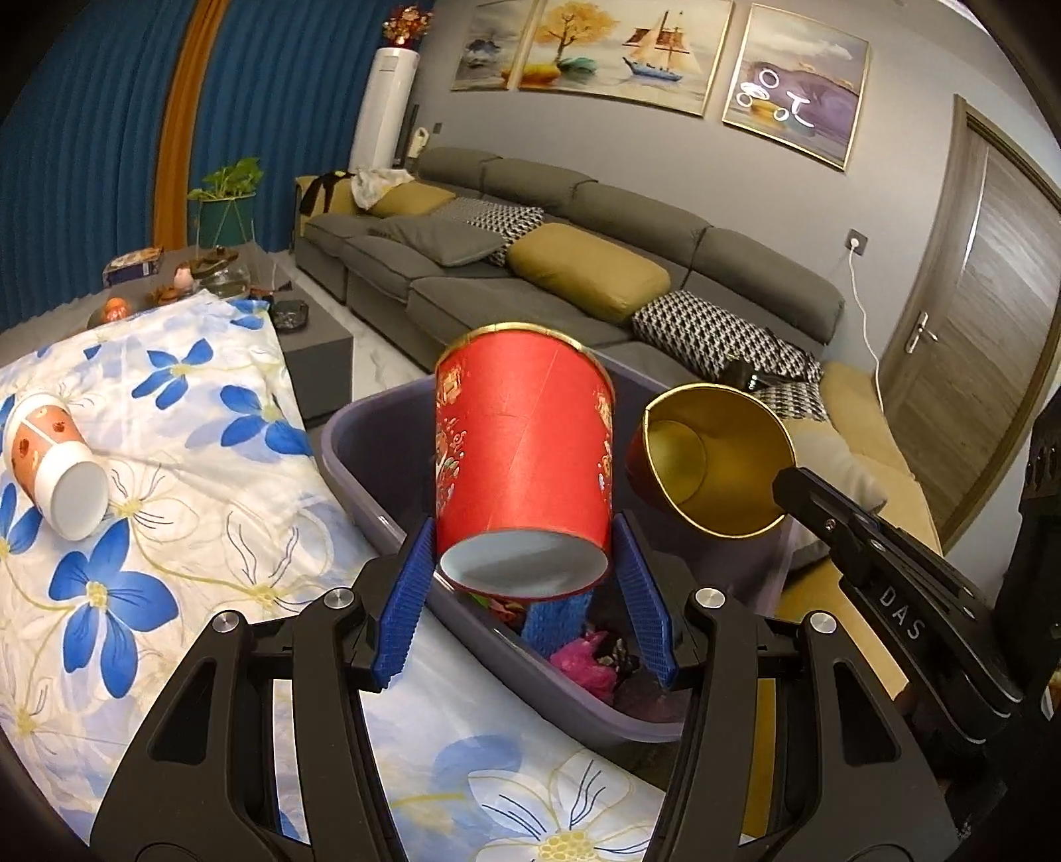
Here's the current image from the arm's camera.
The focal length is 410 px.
Q1. Pushing the purple bin at column 362, row 458 rightward: does that bring it nearer the image centre?
A1. yes

Q2. Panning which way, right or left, would be a mistake if you want the blue-flowered cloth at column 199, row 504 centred in the shot?
A2. right

